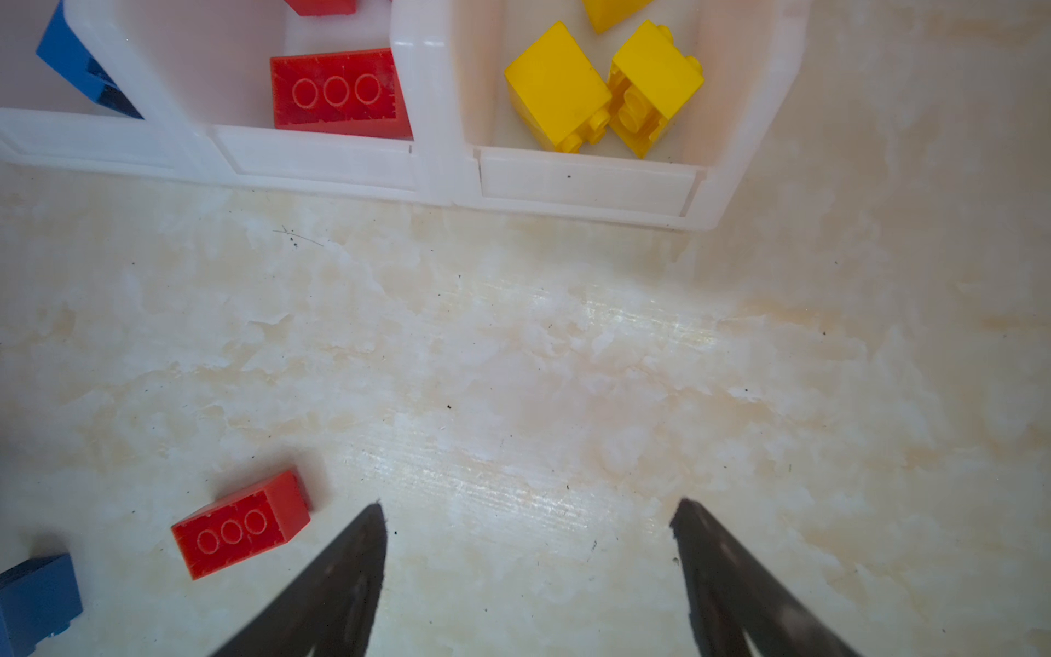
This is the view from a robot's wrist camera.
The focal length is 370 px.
In the camera view, does sliding the glossy red square plastic brick seen at (253, 521) toward the yellow lego seen at (654, 78) mean moving it right or left?
A. left B. right
Answer: B.
After a quarter turn to the right, which edge would the glossy red square plastic brick seen at (253, 521) be closer to, the top or bottom?
A. bottom B. top
Answer: B.
If pixels are streamed from the bottom row upward, does the yellow lego seen at (654, 78) arrive before the glossy red square plastic brick seen at (253, 521)?
A. no B. yes
Answer: A.
